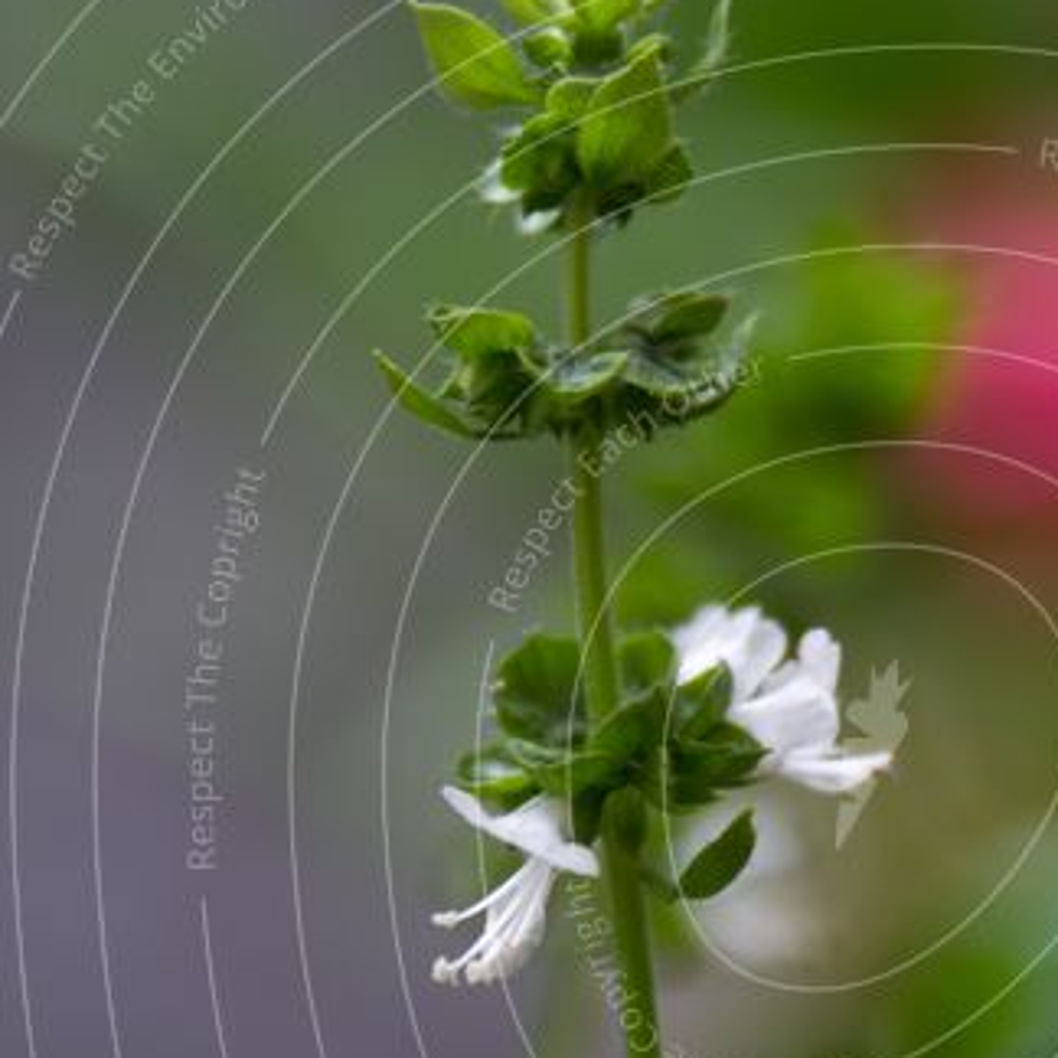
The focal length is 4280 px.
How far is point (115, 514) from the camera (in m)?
0.302
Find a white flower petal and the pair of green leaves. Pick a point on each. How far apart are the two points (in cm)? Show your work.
White flower petal: at (782, 697), depth: about 24.0 cm
Pair of green leaves: at (579, 380), depth: about 23.0 cm
Difference across the image: about 2.0 cm
Depth difference = 24.0 - 23.0 = 1.0 cm
Straight-line distance = sqrt(difference across the image^2 + depth difference^2) = sqrt(2.0^2 + 1.0^2) = 2.2 cm
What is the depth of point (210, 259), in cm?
31.1
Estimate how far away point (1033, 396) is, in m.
0.309
